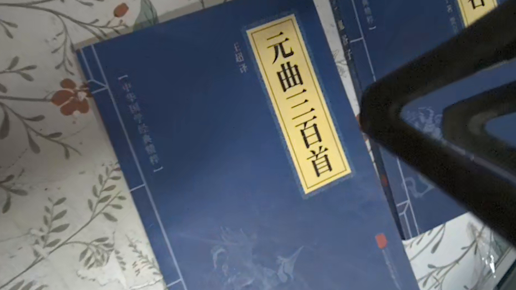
Prompt: If you set the narrow yellow title label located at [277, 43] next to the blue book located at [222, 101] on a table, which would be smaller?
Response: the narrow yellow title label

Prompt: The blue book doesn't move. Which direction in the frame, up or down, does the narrow yellow title label have to travel to reach it?
Response: down

